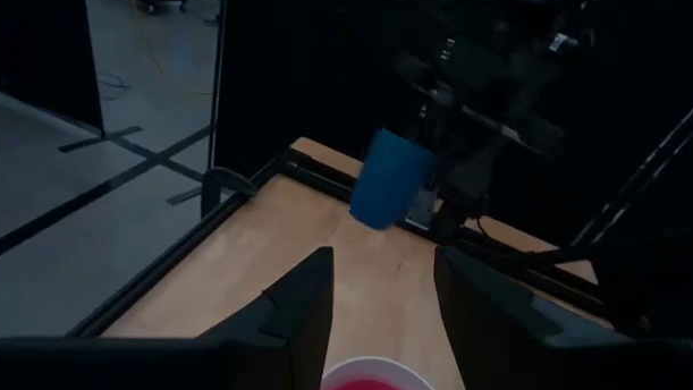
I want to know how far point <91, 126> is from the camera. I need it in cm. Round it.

Somewhere near 187cm.

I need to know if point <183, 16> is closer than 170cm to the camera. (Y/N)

N

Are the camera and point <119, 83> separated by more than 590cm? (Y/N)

N

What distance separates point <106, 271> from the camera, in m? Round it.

It's 1.33m away.

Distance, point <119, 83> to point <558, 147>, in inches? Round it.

That's roughly 108in.

